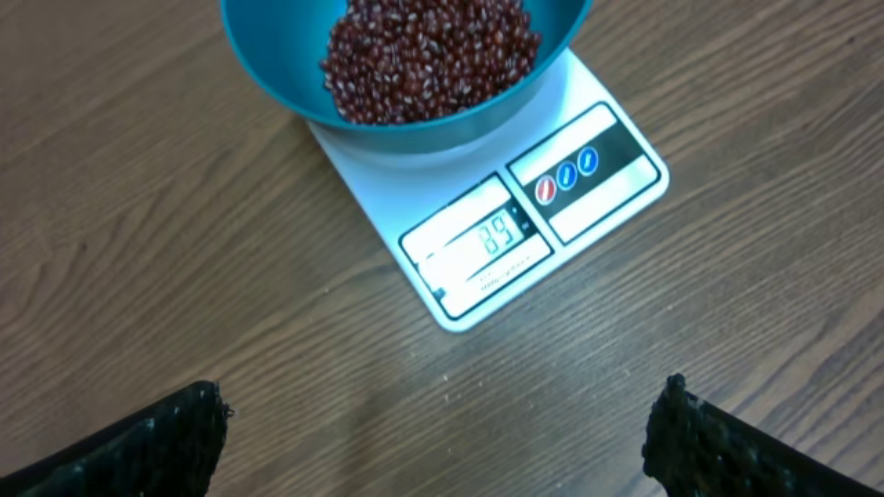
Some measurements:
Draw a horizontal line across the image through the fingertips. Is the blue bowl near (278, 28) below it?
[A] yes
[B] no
[B] no
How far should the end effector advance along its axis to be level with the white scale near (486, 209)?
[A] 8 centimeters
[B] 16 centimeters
[B] 16 centimeters
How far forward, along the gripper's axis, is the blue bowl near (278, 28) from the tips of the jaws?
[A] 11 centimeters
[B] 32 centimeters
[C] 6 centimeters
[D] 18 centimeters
[D] 18 centimeters
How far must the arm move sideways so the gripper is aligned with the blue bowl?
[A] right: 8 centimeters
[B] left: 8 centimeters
[B] left: 8 centimeters
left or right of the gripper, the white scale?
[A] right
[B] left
[A] right
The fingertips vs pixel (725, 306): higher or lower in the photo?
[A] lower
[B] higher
[A] lower
